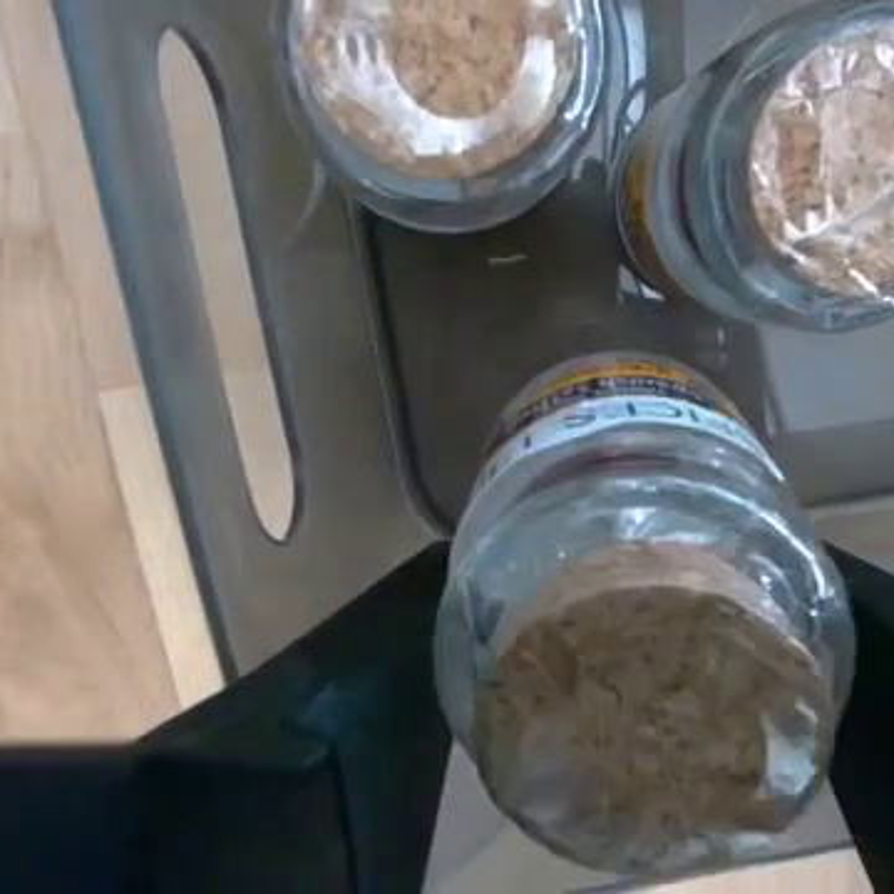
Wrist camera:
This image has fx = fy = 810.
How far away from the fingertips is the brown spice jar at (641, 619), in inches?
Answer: 1.7 inches.
